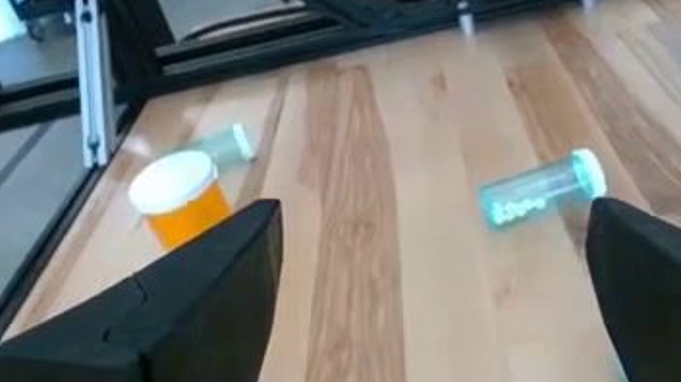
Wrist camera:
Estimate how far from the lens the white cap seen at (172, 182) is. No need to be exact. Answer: Its depth is about 32 centimeters.
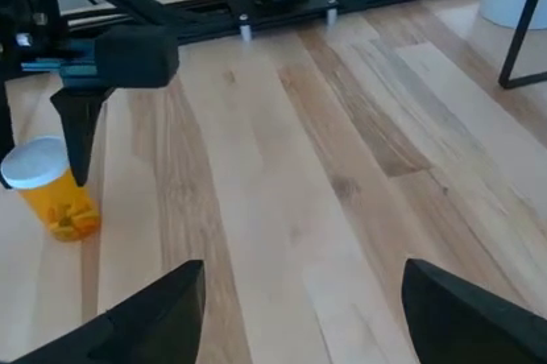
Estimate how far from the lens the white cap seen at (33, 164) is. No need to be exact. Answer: Its depth is about 28 centimeters.
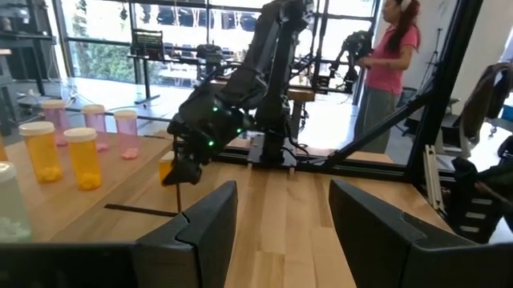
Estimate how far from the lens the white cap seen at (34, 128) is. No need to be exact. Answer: Its depth is about 25 centimeters.
